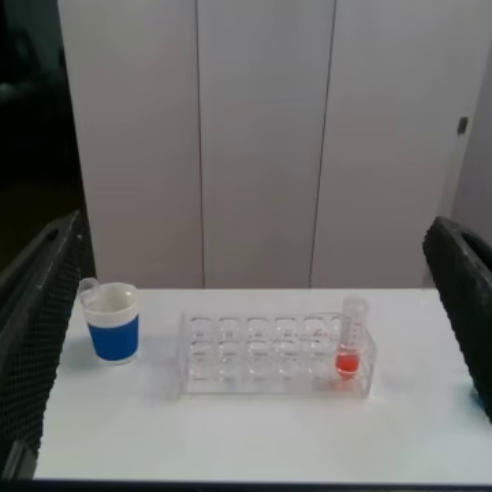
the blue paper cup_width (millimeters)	66
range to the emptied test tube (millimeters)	508
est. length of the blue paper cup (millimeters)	105
